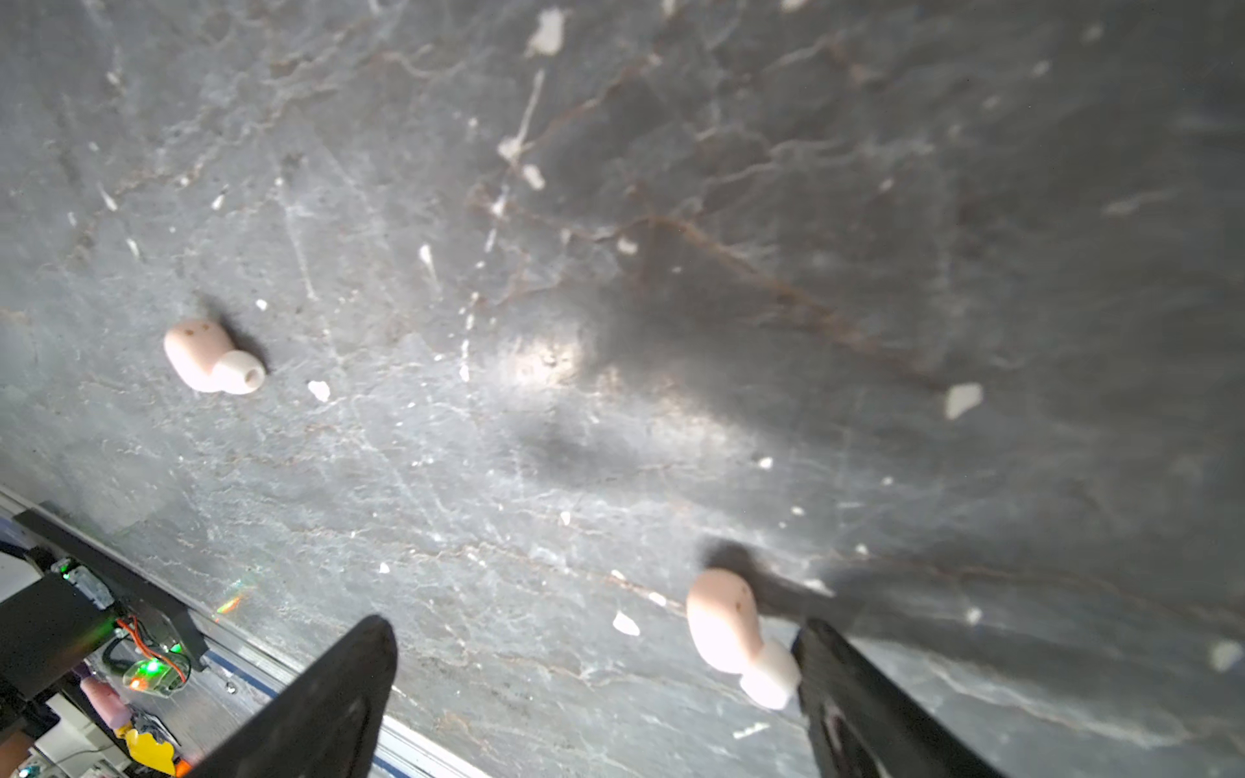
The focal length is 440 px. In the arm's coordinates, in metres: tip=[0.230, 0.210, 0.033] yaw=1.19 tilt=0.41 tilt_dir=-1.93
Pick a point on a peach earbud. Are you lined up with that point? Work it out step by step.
Peach earbud: at (724, 627)
Spot straight below the gripper: (627, 556)
Gap right in the picture ~ 0.026 m
Gap up in the picture ~ -0.001 m
Picture right, in the arm's axes = (cos(yaw), sin(yaw)) = (cos(1.19), sin(1.19)) = (0.372, 0.928)
Picture up, in the arm's axes = (-sin(yaw), cos(yaw)) = (-0.928, 0.372)
Move = gap right * picture right + gap up * picture up = 0.026 * (0.372, 0.928) + (-0.001) * (-0.928, 0.372) = (0.011, 0.024) m
New position = tip + move = (0.230, 0.210) + (0.011, 0.024) = (0.241, 0.234) m
Length of the move = sqrt(0.011**2 + 0.024**2) = 0.026 m
Lined up (within 0.02 m)? 0.026 >= 0.02, so no
